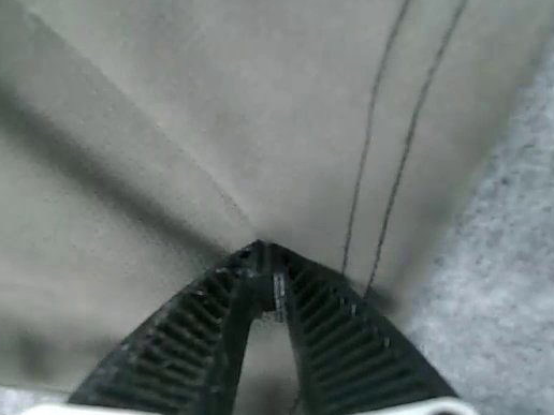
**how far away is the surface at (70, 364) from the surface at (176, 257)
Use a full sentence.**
A string stretched from the surface at (176, 257) to the surface at (70, 364) would measure 5.7 centimeters.

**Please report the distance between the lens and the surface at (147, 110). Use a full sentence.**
The z-distance from the camera to the surface at (147, 110) is 12.0 centimeters.

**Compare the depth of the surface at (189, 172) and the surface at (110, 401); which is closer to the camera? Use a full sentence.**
In this photo, of the surface at (189, 172) and the surface at (110, 401), the one closer to the camera is the surface at (110, 401).

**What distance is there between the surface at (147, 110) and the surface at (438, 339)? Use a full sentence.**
The surface at (438, 339) lies at a distance from the surface at (147, 110) of about 10.2 centimeters.

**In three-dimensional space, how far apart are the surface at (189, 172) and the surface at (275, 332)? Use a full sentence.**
Measured point to point, the surface at (189, 172) and the surface at (275, 332) are 5.0 centimeters apart.

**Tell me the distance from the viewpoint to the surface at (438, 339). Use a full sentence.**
The range from the camera to the surface at (438, 339) is 14.1 centimeters.

